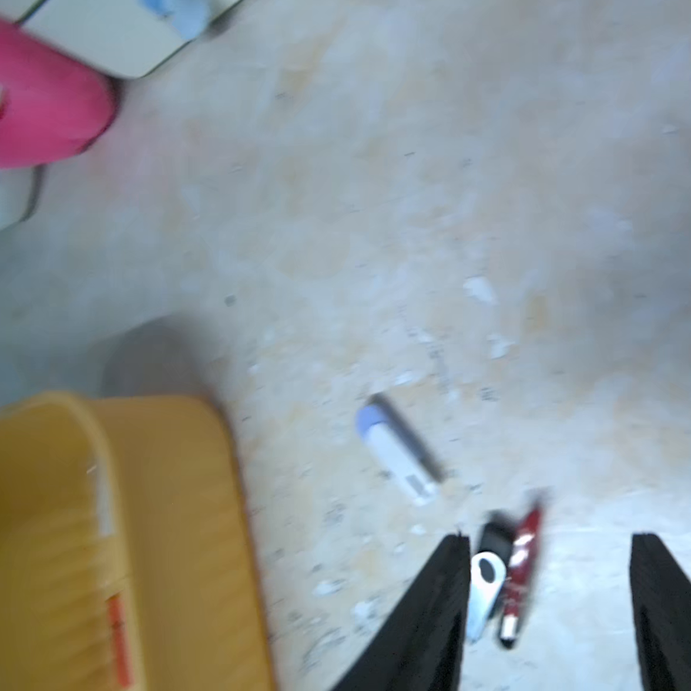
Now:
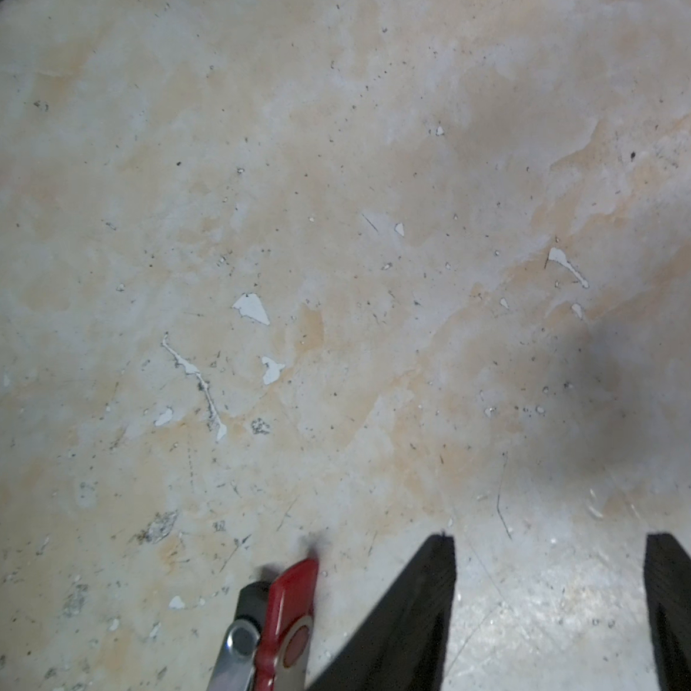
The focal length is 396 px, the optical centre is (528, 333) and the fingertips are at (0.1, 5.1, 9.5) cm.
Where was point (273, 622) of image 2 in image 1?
[517, 560]
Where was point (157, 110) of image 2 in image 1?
[388, 102]
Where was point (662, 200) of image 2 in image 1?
out of view
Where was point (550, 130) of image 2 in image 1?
out of view
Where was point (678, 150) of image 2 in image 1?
out of view
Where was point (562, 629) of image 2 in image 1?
out of view
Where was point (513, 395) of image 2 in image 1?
out of view
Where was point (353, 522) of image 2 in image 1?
[574, 484]
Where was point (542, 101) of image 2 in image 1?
out of view
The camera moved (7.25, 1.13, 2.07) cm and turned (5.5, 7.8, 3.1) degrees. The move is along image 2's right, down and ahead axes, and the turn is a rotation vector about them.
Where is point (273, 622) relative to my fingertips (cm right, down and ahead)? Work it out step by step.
Match in image 1: (517, 560)
Lens distortion: small
Without the rotation = (517, 560) rotated by (-5.5, -7.8, -3.1) degrees = (474, 618)
Shift in x = 474 - 273 = 201 px
Pixels from centre = 474 - 528 = -54 px
Depth = (focal length * move right - pixels from centre * move ahead) / shift = (396 * 7.25 - (-54) * 2.07) / 201 = (2871 - (-111.78)) / 201 = 2982.78 / 201 = 14.8 cm
Right of the camera: about -9.6 cm
Down from the camera: about 10.1 cm
From the fingertips = (right, down, depth) - fingertips = (-9.6, 10.1, 14.8) - (0.1, 5.1, 9.5) = (-9.7, 5.0, 5.3) cm
Is that point where the fingertips would close? no
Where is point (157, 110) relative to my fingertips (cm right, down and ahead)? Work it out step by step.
Match in image 1: (388, 102)
Lens distortion: small
Without the rotation = (388, 102) rotated by (-5.5, -7.8, -3.1) degrees = (321, 148)
Shift in x = 321 - 157 = 164 px
Pixels from centre = 321 - 528 = -207 px
Depth = (focal length * move right - pixels from centre * move ahead) / shift = (396 * 7.25 - (-207) * 2.07) / 164 = (2871 - (-428.49)) / 164 = 3299.49 / 164 = 20.1 cm
Right of the camera: about -19.0 cm
Down from the camera: about -10.6 cm
From the fingertips = (right, down, depth) - fingertips = (-19.0, -10.6, 20.1) - (0.1, 5.1, 9.5) = (-19.1, -15.7, 10.6) cm
Is that point where the fingertips would close? no
